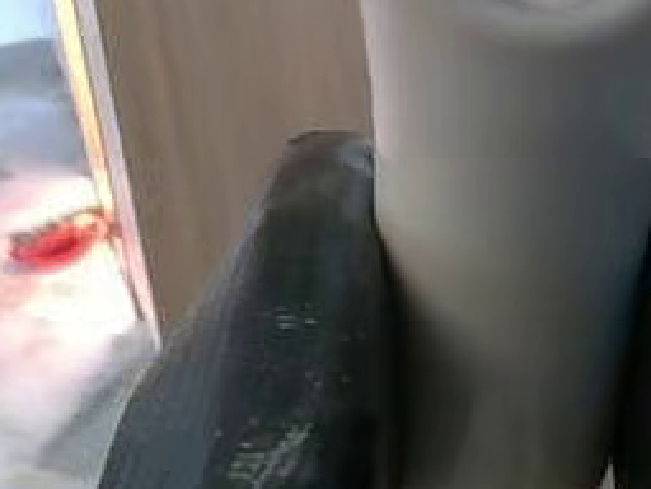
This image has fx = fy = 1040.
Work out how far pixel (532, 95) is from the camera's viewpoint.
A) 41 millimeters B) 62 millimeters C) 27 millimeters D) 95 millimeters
B
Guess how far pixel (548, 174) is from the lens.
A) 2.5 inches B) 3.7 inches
A
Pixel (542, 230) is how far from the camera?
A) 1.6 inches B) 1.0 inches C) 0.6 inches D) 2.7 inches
D
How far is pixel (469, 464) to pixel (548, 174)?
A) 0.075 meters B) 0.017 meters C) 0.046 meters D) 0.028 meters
D
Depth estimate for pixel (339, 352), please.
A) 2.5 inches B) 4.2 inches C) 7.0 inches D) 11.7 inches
A
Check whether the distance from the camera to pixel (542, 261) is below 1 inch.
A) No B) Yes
A
